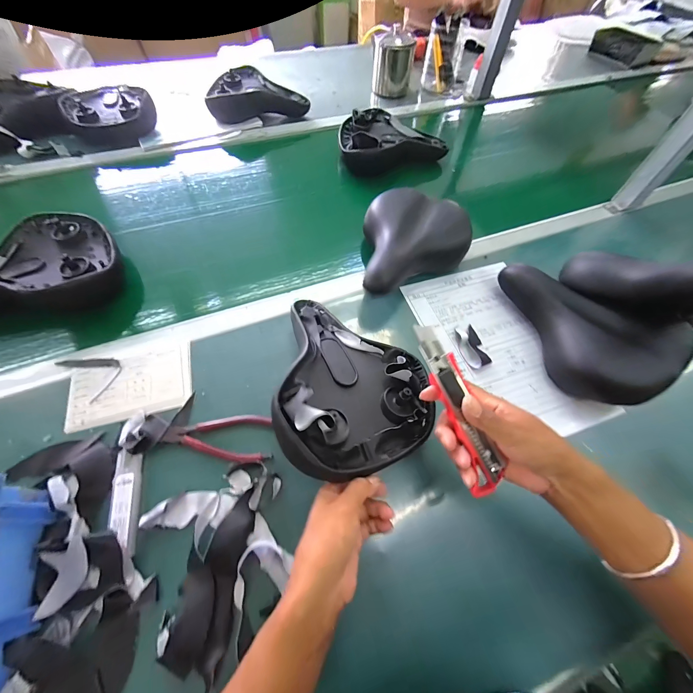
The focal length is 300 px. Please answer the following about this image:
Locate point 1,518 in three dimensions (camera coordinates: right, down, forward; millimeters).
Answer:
(-309, 154, 266)

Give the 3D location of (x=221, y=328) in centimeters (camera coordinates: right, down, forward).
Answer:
(-19.2, -2.8, 45.5)

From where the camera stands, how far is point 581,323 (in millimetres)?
408

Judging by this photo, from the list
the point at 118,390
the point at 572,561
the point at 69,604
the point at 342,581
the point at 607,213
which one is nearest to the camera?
the point at 342,581

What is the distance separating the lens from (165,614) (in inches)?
11.06

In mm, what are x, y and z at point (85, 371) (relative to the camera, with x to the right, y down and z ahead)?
(-360, 35, 408)

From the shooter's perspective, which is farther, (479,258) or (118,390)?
(479,258)

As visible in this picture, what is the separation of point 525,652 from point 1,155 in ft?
4.280

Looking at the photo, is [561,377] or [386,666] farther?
[561,377]

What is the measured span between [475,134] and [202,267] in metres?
0.959

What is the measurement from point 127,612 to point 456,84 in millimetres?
1378

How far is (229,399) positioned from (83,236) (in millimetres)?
406

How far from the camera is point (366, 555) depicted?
0.395m

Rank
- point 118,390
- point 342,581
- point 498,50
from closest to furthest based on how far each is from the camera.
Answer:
point 342,581, point 118,390, point 498,50

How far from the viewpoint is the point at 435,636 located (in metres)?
0.344

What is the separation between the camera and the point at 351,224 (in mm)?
751

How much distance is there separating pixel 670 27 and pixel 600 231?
151.0 centimetres

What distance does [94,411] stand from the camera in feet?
1.250

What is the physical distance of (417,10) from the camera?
1315 mm

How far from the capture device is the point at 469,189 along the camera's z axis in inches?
62.58

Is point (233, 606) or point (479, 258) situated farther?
point (479, 258)

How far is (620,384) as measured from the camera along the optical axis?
1.217 feet

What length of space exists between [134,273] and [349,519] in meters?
0.593
